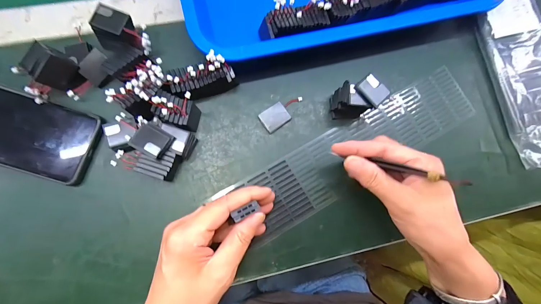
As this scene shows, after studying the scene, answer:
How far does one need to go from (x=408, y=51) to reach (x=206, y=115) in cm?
26.3

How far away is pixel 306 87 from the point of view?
0.30 meters

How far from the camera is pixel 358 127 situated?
30.5 centimetres

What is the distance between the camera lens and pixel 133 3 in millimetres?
300

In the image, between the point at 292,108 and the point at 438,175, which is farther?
the point at 292,108

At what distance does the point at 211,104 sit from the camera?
293 millimetres

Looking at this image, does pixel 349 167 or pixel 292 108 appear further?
pixel 292 108

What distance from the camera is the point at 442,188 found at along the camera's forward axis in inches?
8.61

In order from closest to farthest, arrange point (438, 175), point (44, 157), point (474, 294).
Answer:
point (438, 175), point (474, 294), point (44, 157)

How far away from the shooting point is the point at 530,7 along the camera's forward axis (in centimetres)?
32.0

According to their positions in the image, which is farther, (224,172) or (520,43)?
(520,43)

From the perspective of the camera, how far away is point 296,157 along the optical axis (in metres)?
0.29

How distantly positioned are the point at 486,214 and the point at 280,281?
0.30 meters

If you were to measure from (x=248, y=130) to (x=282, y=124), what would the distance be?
0.132 ft

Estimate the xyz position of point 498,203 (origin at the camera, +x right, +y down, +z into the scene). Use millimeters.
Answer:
(267, 60, 302)

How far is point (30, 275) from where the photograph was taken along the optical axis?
0.837ft

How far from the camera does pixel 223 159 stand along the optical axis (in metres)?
0.28

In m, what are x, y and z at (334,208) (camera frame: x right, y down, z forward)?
(0.072, 0.064, 0.291)

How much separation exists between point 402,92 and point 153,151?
0.29 metres

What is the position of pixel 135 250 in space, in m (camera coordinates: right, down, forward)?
(-0.138, 0.101, 0.263)

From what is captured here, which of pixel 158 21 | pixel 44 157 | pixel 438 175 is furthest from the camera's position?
pixel 158 21

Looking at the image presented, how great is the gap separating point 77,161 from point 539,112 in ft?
1.70

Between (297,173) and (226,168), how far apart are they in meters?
0.08
